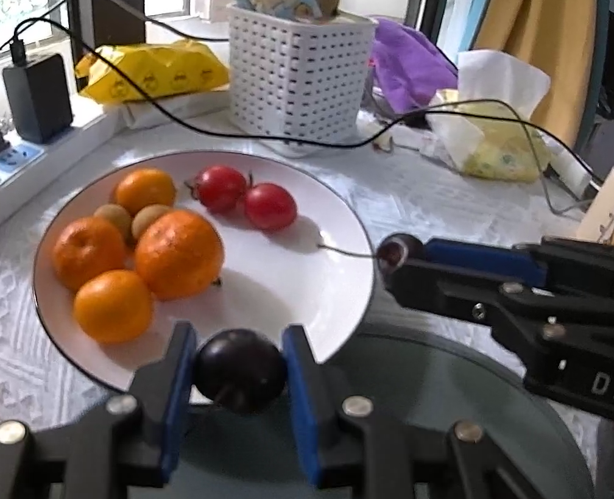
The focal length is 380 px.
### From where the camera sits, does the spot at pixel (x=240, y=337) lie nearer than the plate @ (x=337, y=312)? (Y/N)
Y

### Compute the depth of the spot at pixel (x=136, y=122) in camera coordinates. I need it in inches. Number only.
12

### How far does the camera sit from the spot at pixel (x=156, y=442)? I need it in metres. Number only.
0.07

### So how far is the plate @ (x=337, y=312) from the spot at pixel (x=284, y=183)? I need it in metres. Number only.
0.10

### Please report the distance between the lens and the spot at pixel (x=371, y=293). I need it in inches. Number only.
7

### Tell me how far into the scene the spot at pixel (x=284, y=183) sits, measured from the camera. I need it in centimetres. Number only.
24

